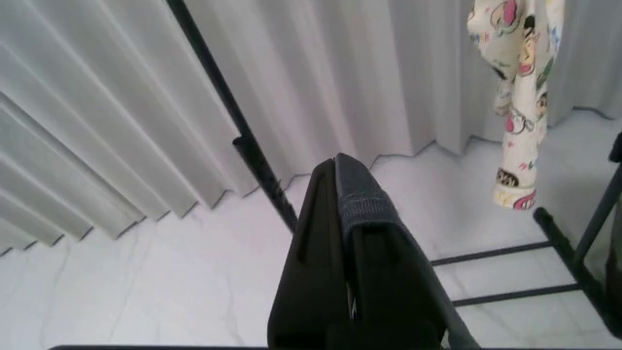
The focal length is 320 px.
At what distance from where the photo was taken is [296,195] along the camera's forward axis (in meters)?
1.499

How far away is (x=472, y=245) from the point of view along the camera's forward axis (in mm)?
1081

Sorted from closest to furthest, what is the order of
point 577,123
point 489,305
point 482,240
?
1. point 489,305
2. point 482,240
3. point 577,123

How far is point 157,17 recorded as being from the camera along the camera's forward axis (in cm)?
101.7

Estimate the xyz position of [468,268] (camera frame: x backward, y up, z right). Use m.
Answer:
(-1.028, -0.303, 0.520)

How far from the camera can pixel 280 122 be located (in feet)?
4.420

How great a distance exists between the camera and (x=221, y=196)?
1634 mm

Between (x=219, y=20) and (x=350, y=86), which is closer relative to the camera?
(x=219, y=20)

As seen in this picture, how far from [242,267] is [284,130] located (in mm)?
604

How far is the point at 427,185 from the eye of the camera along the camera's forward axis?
51.66 inches

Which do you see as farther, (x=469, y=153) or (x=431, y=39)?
(x=469, y=153)

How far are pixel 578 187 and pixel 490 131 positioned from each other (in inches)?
14.27

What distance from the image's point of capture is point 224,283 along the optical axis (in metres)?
1.286

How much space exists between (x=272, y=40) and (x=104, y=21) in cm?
54.4

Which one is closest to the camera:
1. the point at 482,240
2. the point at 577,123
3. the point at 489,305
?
the point at 489,305

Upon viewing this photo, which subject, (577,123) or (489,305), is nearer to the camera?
(489,305)

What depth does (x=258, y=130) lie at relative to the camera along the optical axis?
4.376ft

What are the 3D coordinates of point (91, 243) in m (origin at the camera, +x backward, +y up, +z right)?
(-1.706, -0.368, -1.176)

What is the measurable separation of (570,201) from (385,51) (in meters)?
0.823

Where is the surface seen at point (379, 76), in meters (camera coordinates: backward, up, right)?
(-1.196, 0.375, 0.266)

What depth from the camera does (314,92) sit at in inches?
49.24

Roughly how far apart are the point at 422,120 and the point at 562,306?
0.784 m

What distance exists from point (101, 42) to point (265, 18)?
0.556m
